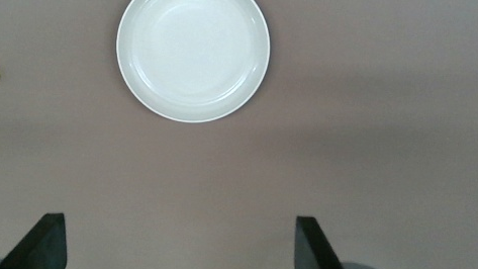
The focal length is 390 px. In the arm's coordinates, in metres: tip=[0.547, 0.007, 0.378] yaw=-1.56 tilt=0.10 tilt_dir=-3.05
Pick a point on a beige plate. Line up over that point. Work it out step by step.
Beige plate: at (193, 46)
Going straight down, the gripper lands at: (196, 67)
Offset right in the picture ≈ -0.004 m
Offset up in the picture ≈ 0.029 m
Picture right, in the arm's axes = (cos(yaw), sin(yaw)) = (cos(-1.56), sin(-1.56)) = (0.011, -1.000)
Picture up, in the arm's axes = (-sin(yaw), cos(yaw)) = (1.000, 0.011)
Move = offset right × picture right + offset up × picture up = -0.004 × (0.011, -1.000) + 0.029 × (1.000, 0.011) = (0.029, 0.004) m
Goal = tip + move = (0.547, 0.007) + (0.029, 0.004) = (0.576, 0.011) m
Length of the move = √(0.029² + 0.004²) = 0.029 m
Lined up to begin with (within 0.02 m)? 0.029 ≥ 0.02, so no
